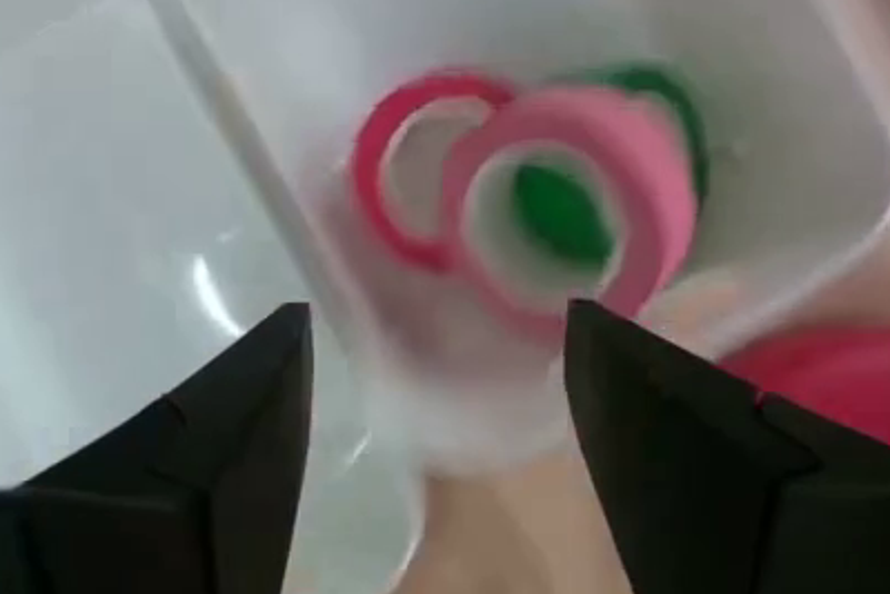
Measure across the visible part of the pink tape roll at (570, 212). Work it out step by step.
Physical size ≈ 6.5 cm
Opposite edges: (450, 245), (687, 171)
Size in the image = √((687 - 450)² + (245 - 171)²) = 248 px
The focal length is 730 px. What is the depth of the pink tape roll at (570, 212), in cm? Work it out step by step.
Distance = focal length × physical size / size in the image = 730 × 6.5 / 248 = 19.1 cm
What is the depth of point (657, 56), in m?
0.251
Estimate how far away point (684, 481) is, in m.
0.074
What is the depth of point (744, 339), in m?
0.246
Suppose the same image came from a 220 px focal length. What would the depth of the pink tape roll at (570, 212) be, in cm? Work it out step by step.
Distance = focal length × physical size / size in the image = 220 × 6.5 / 248 = 5.8 cm
